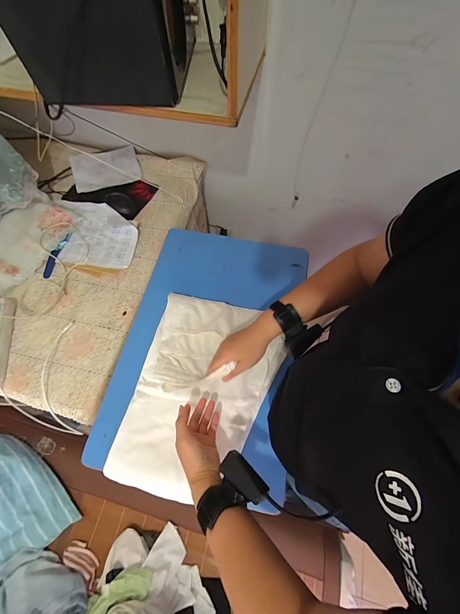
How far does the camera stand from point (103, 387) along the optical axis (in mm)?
585

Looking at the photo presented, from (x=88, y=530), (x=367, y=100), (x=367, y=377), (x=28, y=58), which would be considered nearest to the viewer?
(x=367, y=377)

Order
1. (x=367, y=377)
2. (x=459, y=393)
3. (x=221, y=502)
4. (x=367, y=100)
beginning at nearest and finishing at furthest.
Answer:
(x=459, y=393) → (x=367, y=377) → (x=221, y=502) → (x=367, y=100)

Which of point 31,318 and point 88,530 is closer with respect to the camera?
point 31,318

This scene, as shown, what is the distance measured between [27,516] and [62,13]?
1107 mm

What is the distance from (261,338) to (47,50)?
57.6cm

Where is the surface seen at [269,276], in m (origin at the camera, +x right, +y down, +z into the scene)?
(0.103, -0.082, 0.672)

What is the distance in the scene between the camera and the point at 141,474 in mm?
482

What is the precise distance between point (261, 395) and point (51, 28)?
2.330ft

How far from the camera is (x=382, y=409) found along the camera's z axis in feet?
0.63

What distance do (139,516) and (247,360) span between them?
27.32 inches

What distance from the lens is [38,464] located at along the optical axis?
0.78 meters

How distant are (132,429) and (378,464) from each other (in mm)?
463

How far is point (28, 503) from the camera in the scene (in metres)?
0.72

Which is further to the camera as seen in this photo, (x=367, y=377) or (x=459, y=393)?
(x=367, y=377)

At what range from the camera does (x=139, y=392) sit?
53.5 cm

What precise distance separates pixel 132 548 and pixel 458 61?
1388 millimetres

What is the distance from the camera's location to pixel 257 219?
1.06 metres

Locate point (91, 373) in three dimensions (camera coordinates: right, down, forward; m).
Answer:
(-0.320, 0.153, 0.589)

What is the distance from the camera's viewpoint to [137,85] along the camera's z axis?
44.7 cm

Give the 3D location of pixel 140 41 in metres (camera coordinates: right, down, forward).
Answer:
(-0.137, -0.407, 0.391)

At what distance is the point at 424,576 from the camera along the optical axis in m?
0.14

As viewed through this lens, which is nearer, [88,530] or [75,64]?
[75,64]
